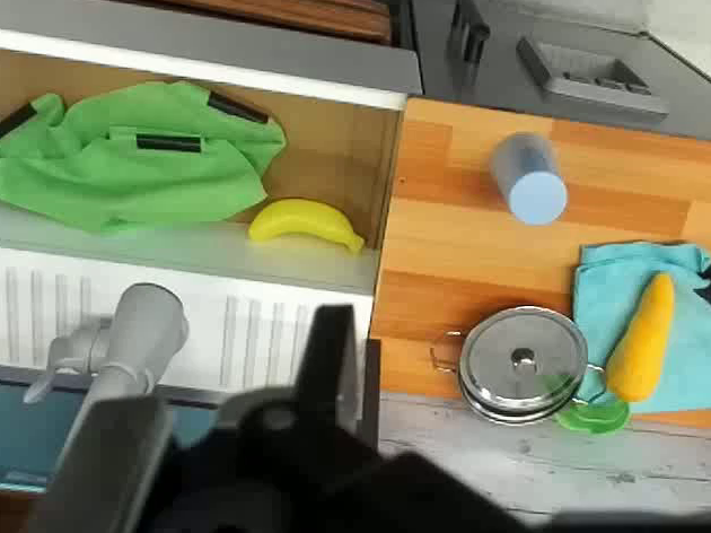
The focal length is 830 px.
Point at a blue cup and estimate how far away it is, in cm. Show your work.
Location: (528, 178)
Opposite edges: (499, 191), (557, 169)
Apparent span = sqrt((557 - 499)^2 + (191 - 169)^2) = 62 px
Physical span ≈ 4.1 cm
Distance = focal length * physical span / apparent span = 830 * 4.1 / 62 = 54.9 cm
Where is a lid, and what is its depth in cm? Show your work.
Location: (501, 359)
Opposite edges: (457, 365), (586, 365)
Apparent span = 586 - 457 = 129 px
Physical span ≈ 10.1 cm
Distance = focal length * physical span / apparent span = 830 * 10.1 / 129 = 65.0 cm
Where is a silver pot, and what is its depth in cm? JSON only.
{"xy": [501, 417], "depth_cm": 66.1}
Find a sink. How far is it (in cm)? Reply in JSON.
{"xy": [195, 49], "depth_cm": 61.7}
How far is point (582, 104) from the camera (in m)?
0.670
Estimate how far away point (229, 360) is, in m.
0.656
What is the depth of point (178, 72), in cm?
59.2
